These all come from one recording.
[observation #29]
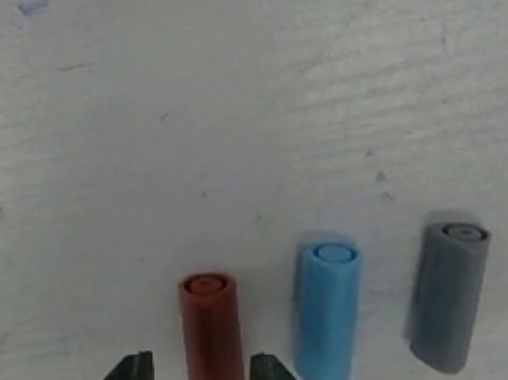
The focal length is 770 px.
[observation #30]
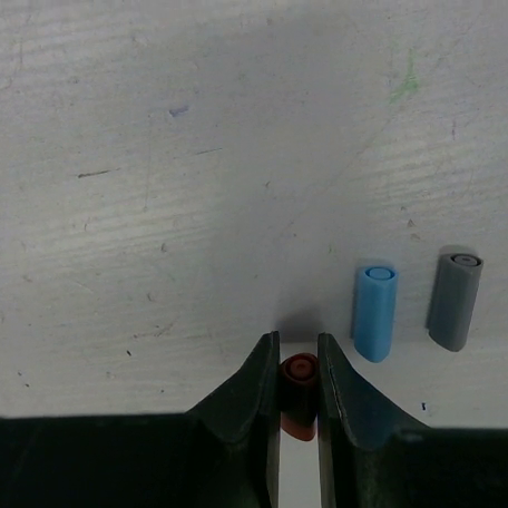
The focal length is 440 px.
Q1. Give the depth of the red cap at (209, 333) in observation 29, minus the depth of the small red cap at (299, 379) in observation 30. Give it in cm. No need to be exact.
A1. 3 cm

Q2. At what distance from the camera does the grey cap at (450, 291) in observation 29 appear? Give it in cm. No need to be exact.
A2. Approximately 16 cm

